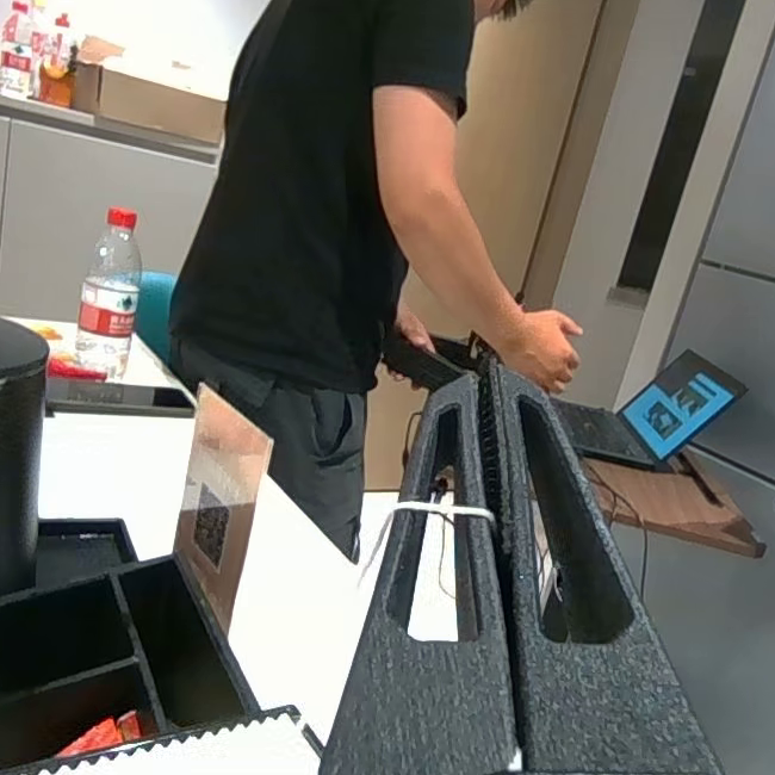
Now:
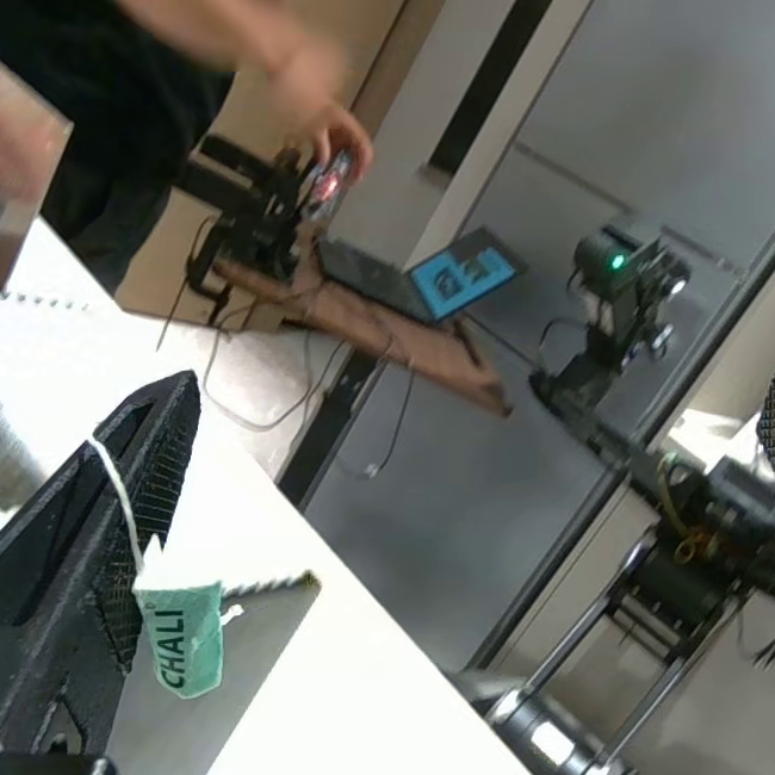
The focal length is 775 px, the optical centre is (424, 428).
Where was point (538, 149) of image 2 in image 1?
[729, 263]
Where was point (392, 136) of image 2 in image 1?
[574, 273]
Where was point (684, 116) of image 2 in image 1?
out of view
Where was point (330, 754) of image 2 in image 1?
out of view
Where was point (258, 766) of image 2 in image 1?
out of view
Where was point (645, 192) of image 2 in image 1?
out of view
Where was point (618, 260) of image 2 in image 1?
out of view
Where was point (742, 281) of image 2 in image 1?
out of view
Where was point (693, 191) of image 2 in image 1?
out of view
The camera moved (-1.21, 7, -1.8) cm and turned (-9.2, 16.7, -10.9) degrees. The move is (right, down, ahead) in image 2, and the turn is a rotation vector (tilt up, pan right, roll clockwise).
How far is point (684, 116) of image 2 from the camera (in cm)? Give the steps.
Same point in image 1: out of view, so can't triangulate
Estimated depth ≈ 133.4 cm
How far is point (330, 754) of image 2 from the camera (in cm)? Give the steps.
Same point in image 1: out of view, so can't triangulate
Estimated depth ≈ 35.5 cm
